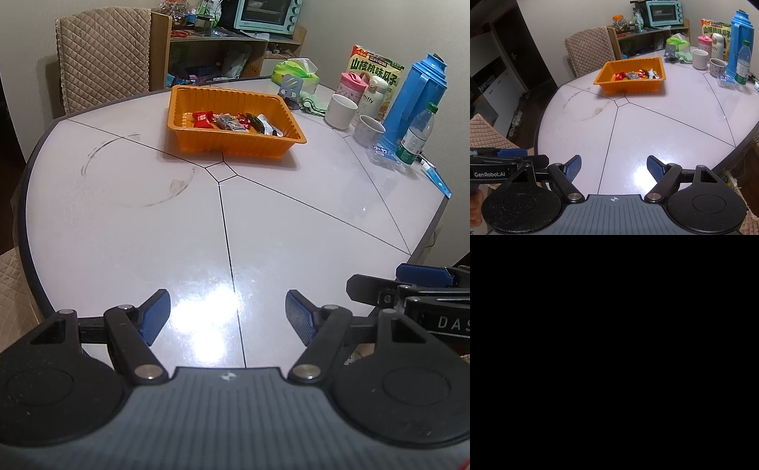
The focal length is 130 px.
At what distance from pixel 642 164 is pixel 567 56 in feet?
4.817

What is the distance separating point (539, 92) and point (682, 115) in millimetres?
2895

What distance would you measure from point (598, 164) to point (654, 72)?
482mm

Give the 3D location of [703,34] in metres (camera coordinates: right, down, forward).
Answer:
(0.520, -0.524, 0.525)

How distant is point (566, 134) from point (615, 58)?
1.106 metres

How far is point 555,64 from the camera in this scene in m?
1.345

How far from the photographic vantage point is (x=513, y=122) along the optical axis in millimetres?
1945

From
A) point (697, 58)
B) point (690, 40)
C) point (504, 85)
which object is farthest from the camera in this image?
point (504, 85)

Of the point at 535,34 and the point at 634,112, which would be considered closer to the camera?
the point at 634,112

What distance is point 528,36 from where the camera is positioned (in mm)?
1934

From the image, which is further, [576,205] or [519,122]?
[519,122]

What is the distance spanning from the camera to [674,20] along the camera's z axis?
103.8 cm

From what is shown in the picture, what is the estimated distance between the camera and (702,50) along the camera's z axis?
0.500 m

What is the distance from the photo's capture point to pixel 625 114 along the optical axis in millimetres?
453

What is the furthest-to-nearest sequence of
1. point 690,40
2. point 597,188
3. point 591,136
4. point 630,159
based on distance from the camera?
point 690,40 > point 591,136 > point 630,159 > point 597,188

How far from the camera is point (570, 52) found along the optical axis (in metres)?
1.113

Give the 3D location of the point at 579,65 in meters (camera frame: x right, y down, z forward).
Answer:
(-0.339, -0.590, 1.219)

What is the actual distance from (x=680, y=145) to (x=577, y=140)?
1.028 feet

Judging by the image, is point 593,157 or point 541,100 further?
point 541,100

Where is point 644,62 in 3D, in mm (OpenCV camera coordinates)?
(143, -292, 580)

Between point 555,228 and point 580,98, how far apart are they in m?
0.594

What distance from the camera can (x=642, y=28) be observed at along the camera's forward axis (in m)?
1.165

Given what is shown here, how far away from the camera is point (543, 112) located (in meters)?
0.610
